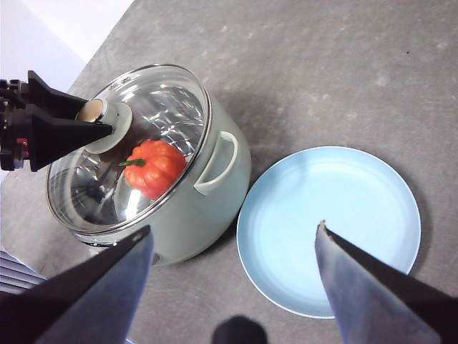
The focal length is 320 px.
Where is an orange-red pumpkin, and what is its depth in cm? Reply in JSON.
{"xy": [154, 167], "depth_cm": 40.9}
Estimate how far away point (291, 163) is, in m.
0.420
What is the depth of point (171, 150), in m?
0.423
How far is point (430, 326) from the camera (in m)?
0.068
